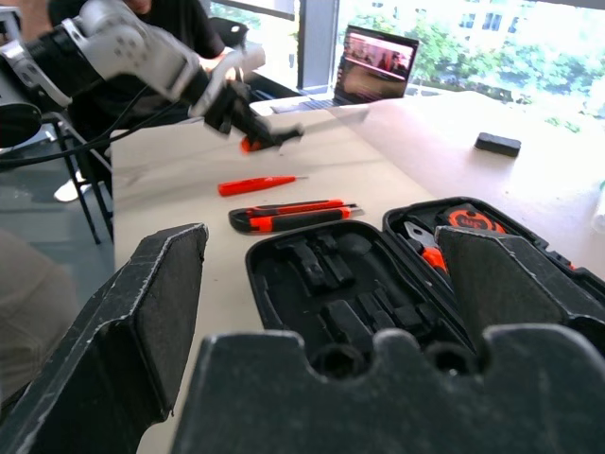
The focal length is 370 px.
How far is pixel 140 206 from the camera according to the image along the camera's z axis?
1.458 feet

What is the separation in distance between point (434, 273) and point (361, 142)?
0.310 meters

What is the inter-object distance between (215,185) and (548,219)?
15.91 inches

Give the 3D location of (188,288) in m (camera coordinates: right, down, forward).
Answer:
(-0.025, 0.014, 0.084)

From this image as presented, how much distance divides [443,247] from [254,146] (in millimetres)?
425

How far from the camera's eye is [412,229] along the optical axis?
0.393 metres

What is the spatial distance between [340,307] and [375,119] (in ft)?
1.489

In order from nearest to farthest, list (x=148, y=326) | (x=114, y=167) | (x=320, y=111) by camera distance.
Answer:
1. (x=148, y=326)
2. (x=114, y=167)
3. (x=320, y=111)

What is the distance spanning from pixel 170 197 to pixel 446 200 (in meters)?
0.329

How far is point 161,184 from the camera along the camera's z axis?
482mm

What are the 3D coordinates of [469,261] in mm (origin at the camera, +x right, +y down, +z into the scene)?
(39, 8, 86)

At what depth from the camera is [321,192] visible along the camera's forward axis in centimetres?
46.3

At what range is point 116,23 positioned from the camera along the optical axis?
1.097 ft

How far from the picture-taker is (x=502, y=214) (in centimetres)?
41.0

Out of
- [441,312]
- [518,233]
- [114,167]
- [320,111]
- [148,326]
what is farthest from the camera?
[320,111]

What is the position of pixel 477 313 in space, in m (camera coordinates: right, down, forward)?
(0.039, 0.019, 0.081)

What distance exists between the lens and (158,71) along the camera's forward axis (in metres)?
0.378

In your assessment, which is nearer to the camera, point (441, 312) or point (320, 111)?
point (441, 312)

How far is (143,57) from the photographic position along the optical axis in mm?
362

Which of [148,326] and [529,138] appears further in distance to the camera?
[529,138]

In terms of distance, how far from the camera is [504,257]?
0.072 metres

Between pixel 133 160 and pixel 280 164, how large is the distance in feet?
0.696
